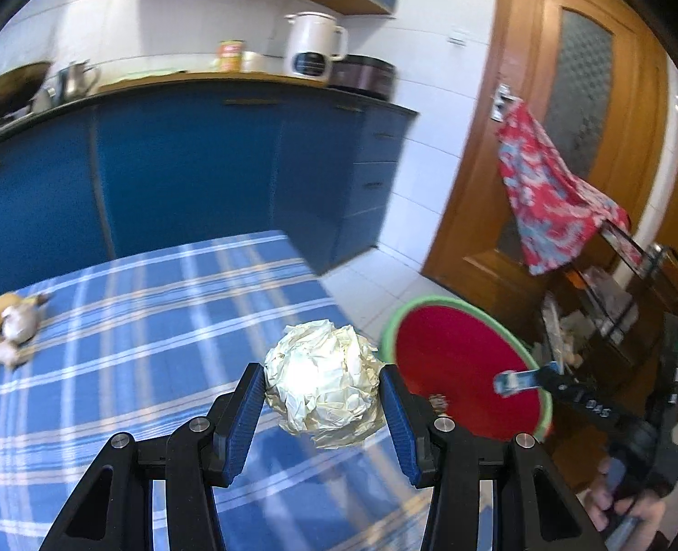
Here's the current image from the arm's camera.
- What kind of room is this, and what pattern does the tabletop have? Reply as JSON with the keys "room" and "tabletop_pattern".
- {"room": "kitchen", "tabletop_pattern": "plaid"}
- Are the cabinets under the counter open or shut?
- The cabinets under the counter are shut.
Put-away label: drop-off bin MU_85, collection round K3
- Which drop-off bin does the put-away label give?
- The label gives drop-off bin MU_85.
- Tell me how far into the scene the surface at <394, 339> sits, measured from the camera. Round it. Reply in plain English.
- The estimated depth of the surface at <394, 339> from the camera is 12 in.
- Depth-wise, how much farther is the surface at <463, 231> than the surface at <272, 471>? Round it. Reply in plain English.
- From the camera, the surface at <463, 231> is more distant than the surface at <272, 471> by 41 in.
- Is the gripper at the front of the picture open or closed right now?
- Partly open, around an object
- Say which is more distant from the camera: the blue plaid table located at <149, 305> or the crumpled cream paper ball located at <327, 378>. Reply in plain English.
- Looking at the blue plaid table located at <149, 305> and the crumpled cream paper ball located at <327, 378>, the one further back is the blue plaid table.
